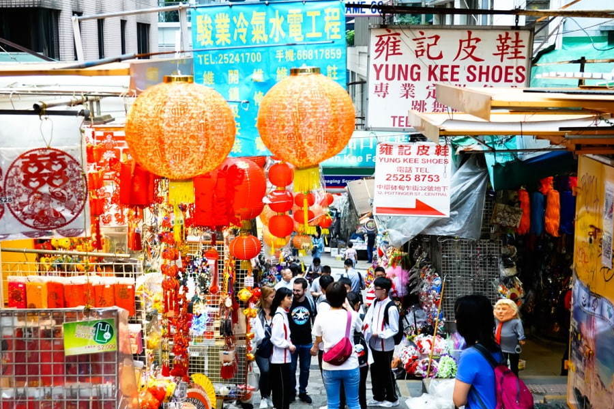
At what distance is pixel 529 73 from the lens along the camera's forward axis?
28.7 ft

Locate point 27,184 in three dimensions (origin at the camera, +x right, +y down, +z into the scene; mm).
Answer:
(-1891, -139, 5184)

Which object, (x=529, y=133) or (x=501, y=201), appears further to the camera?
(x=501, y=201)

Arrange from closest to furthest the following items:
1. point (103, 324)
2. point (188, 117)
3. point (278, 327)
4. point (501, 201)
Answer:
1. point (103, 324)
2. point (188, 117)
3. point (278, 327)
4. point (501, 201)

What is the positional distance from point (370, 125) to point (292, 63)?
1.19 meters

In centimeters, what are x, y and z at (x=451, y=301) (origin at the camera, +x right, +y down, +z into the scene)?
(246, 167, 1369)

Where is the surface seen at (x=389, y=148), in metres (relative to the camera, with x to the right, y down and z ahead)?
(1.21, -0.83, 11.83)

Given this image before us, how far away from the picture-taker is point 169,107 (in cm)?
596

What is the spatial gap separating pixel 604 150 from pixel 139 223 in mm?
5001

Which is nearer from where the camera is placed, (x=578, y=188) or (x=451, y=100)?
(x=451, y=100)

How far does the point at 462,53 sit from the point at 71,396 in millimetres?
5854

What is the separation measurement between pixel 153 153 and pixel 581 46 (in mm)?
10063

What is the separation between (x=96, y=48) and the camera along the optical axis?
27694 millimetres

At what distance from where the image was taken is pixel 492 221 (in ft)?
45.1

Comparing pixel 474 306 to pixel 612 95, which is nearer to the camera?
pixel 612 95

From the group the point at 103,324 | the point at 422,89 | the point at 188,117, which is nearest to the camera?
the point at 103,324

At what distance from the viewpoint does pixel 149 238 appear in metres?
9.45

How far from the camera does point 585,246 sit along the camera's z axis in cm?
906

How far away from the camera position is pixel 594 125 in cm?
656

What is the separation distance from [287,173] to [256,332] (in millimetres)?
2689

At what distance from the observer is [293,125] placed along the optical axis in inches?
258

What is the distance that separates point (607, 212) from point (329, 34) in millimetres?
3409

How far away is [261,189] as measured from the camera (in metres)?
9.02
